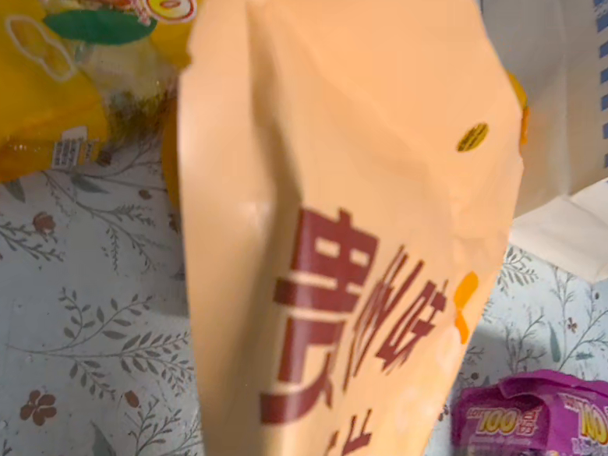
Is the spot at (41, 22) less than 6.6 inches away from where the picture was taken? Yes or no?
No.

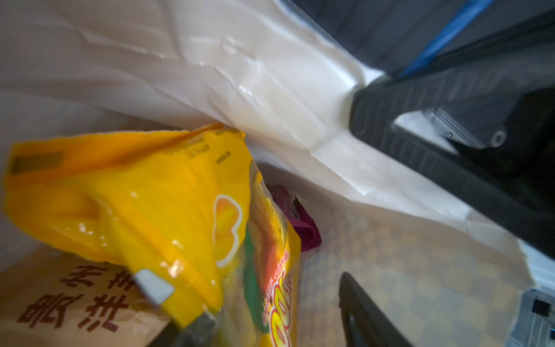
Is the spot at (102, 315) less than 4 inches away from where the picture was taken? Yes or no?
No.

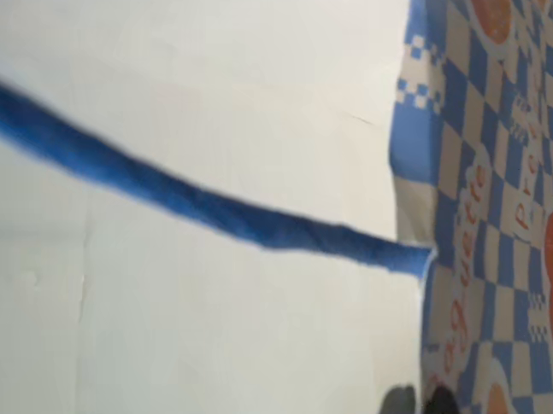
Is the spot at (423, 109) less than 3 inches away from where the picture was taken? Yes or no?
No.

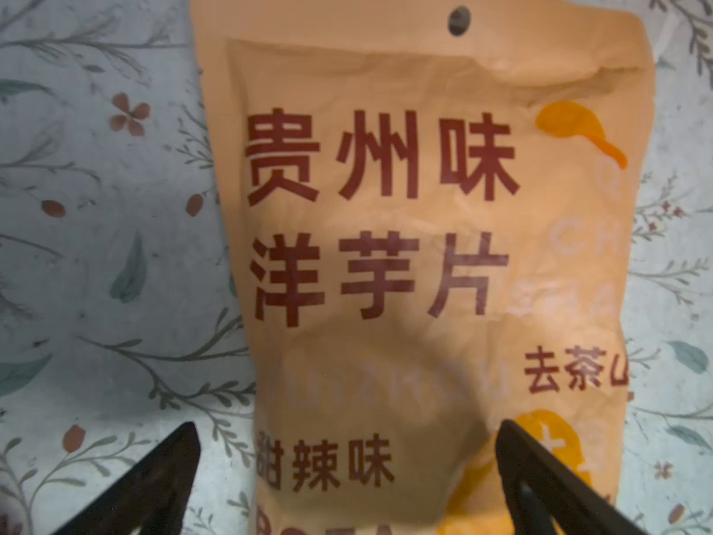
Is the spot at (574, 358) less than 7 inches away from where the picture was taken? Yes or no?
Yes.

